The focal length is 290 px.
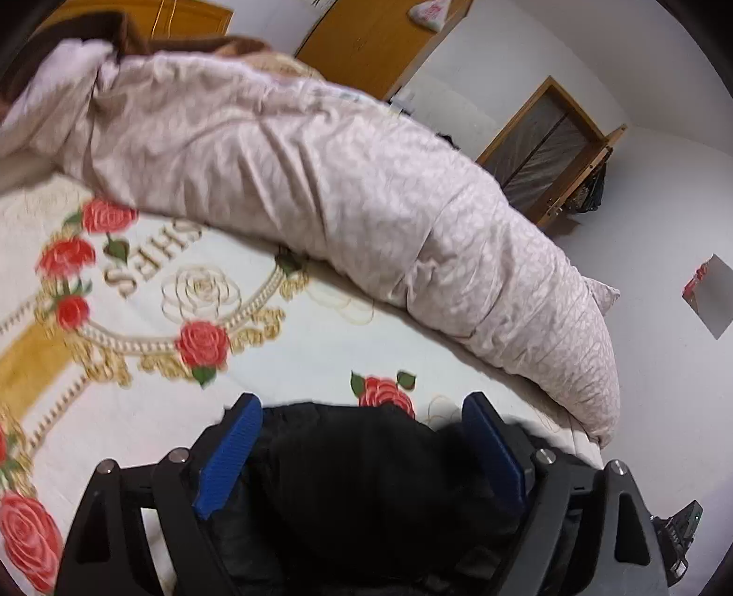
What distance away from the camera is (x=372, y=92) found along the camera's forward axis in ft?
5.670

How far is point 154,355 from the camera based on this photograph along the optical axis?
23.6cm

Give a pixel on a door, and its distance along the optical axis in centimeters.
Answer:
(547, 140), 220.2 centimeters

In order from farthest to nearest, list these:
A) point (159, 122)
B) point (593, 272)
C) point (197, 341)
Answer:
point (593, 272) > point (159, 122) > point (197, 341)

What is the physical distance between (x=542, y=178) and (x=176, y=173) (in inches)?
125.40

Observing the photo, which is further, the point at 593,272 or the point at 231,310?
the point at 593,272

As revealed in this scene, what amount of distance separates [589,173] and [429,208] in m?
2.074

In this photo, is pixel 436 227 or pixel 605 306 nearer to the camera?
pixel 436 227

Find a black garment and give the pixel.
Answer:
(365, 469)

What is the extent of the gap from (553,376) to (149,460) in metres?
0.698

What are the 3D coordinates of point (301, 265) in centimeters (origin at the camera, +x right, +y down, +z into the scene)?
(-10.6, -5.3, 46.2)

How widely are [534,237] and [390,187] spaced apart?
0.342m

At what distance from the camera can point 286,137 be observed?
38.9 cm

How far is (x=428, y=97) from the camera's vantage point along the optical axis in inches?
81.83

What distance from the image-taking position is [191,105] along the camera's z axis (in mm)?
331

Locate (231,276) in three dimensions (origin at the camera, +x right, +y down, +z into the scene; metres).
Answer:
(-0.185, -0.031, 0.365)

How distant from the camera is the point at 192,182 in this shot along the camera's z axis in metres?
0.344

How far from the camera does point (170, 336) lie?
26.1 centimetres

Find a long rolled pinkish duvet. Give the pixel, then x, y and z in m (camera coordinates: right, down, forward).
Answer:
(345, 192), at (-0.029, -0.153, 0.397)

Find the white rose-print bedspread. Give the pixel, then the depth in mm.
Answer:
(145, 323), 250 mm

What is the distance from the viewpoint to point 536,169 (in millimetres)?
2409
